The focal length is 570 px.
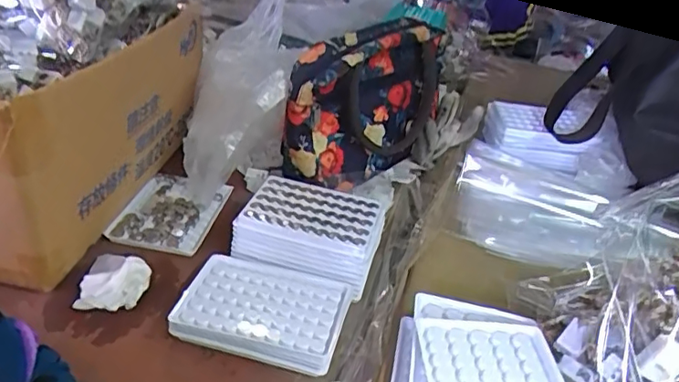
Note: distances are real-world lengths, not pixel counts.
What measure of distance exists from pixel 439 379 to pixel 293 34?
568 mm

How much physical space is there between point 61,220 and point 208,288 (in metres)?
0.133

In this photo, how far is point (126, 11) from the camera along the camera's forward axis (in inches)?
21.04

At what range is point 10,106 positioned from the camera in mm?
398

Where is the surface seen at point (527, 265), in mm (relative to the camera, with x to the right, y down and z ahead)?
(172, 68, 524)

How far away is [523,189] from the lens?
1.965 ft

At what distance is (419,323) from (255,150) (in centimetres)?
37.2

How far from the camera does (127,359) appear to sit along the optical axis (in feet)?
1.432

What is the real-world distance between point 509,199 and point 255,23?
39.9 centimetres

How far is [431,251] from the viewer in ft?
1.711

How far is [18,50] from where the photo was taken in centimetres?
46.9

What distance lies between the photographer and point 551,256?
0.538 m

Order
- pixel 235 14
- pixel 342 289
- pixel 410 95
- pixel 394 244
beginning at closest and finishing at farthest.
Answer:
pixel 342 289
pixel 394 244
pixel 410 95
pixel 235 14

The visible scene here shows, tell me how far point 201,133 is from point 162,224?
103 mm

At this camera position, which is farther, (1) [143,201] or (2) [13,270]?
(1) [143,201]

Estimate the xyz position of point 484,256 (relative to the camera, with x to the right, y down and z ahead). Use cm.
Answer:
(13.4, 6.0, 53.1)

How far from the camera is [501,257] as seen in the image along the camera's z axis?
533 millimetres

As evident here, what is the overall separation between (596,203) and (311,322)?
0.338 metres

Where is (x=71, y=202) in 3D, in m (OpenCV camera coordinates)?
(-0.225, 0.010, 0.481)

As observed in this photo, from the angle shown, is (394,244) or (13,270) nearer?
(13,270)

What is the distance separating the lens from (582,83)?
2.420 ft

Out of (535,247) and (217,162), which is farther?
(217,162)

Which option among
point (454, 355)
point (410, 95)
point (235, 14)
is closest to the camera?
point (454, 355)
